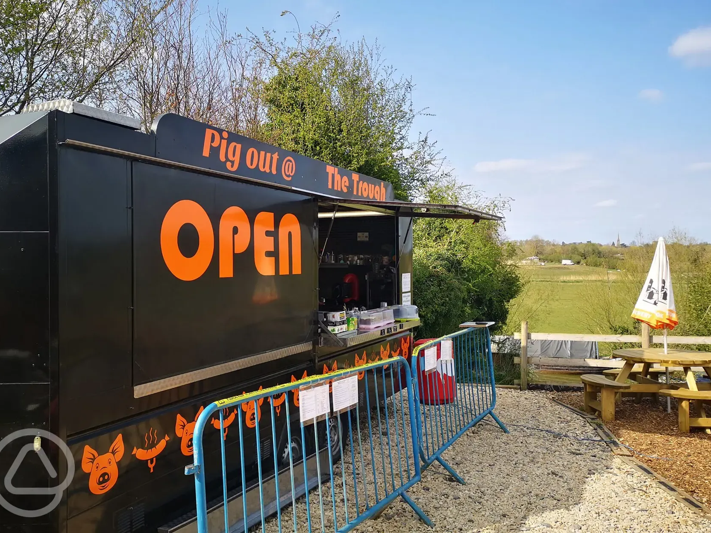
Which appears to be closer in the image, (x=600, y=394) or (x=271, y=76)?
(x=600, y=394)

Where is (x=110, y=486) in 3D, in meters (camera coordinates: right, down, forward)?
(-1.35, 1.21, 2.93)

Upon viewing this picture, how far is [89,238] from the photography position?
285 centimetres

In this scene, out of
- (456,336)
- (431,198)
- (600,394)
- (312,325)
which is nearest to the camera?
(312,325)

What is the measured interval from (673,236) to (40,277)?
15594 millimetres

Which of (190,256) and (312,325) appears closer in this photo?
(190,256)

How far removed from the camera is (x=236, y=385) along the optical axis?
391 centimetres

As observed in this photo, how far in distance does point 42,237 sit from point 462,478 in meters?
4.15

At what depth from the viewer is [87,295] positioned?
2818 millimetres

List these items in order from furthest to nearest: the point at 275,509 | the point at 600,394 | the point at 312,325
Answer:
1. the point at 600,394
2. the point at 312,325
3. the point at 275,509

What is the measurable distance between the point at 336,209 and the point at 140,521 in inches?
150

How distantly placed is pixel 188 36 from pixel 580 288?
41.4ft

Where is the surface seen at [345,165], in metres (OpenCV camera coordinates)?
(-0.28, -2.76, 14.44)

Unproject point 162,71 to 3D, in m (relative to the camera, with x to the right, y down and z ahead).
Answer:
(-4.27, -4.32, 11.76)

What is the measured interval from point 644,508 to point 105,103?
1148cm

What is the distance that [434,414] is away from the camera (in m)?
5.39

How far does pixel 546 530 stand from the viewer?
400 centimetres

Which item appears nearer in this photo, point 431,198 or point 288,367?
point 288,367

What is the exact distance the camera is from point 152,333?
3190mm

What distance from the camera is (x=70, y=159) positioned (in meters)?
2.77

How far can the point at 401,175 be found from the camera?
16.3 meters

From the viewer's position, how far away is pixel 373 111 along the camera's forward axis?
15.0m

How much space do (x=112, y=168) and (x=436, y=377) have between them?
5.26 metres
